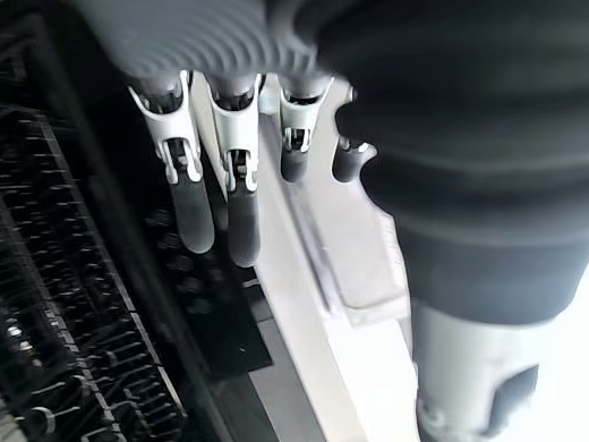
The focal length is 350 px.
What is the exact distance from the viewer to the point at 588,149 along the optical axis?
54 mm

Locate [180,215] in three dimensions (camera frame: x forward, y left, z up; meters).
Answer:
(0.142, 0.045, 0.002)

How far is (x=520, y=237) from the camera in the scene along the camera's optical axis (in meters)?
0.063

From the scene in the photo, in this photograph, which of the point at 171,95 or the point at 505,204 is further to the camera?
the point at 171,95

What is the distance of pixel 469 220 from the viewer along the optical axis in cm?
6.6

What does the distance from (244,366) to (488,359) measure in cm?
34.7

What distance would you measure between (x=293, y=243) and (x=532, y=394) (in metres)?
0.256

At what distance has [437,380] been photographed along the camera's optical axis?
86 mm

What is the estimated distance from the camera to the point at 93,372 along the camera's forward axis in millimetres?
418

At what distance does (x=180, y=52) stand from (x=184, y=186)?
0.192 feet

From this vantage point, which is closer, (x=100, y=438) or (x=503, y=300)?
(x=503, y=300)

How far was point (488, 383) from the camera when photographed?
0.082 meters

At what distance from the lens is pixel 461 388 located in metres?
0.084

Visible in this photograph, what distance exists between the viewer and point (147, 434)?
41.9cm

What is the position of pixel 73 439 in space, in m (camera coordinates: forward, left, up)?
(0.410, 0.272, -0.268)

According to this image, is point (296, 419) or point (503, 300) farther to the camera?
point (296, 419)

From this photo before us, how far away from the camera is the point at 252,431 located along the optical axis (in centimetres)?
39.8

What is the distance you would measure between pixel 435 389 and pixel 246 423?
378 millimetres

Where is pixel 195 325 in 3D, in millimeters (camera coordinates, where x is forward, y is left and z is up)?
(383, 110, -117)

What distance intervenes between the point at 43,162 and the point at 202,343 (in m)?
0.272

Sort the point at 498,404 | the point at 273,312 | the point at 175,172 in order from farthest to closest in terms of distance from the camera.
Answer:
the point at 273,312 > the point at 175,172 > the point at 498,404

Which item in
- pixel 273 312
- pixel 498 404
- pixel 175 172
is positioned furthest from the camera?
pixel 273 312

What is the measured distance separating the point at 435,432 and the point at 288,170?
0.112m
